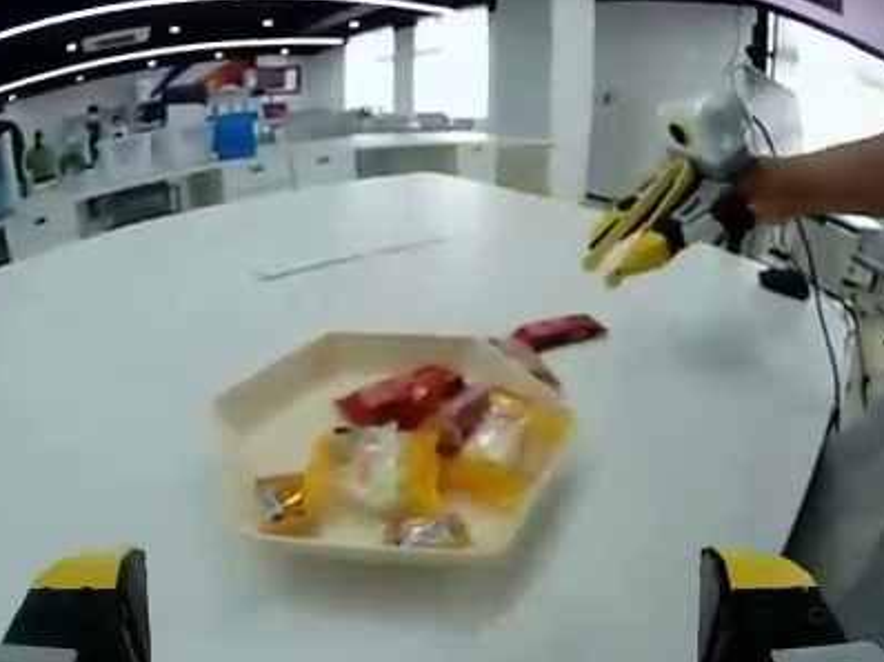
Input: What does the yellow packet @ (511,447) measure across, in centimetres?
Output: Probably around 4 cm.
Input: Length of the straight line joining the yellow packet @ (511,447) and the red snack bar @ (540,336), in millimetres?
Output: Around 175 mm.
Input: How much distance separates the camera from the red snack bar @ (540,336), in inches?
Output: Maybe 16 in.
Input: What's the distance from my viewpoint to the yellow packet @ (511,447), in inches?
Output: 10 in.
